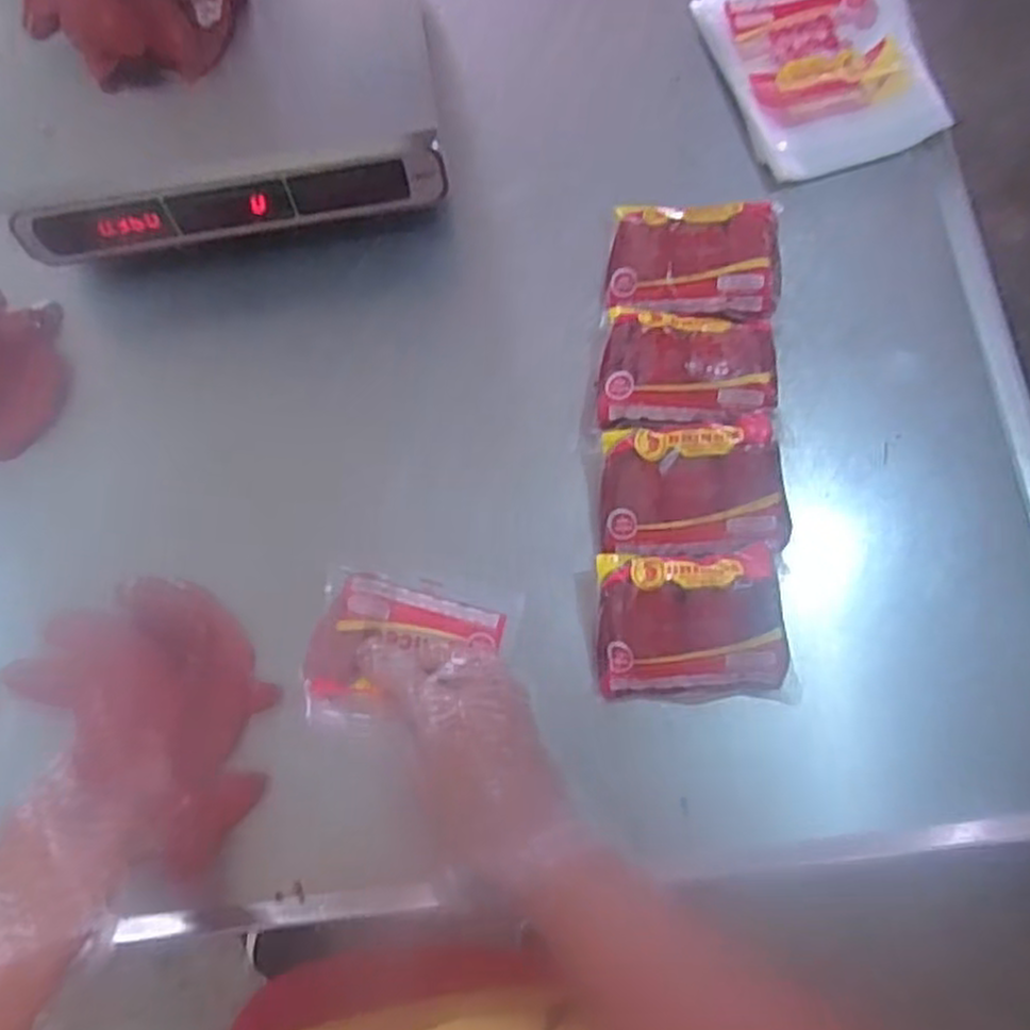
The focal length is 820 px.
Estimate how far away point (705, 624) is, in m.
0.565
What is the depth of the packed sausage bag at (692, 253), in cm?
66.5
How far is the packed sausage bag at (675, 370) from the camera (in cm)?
64.2
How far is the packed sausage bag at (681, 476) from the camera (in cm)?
61.0
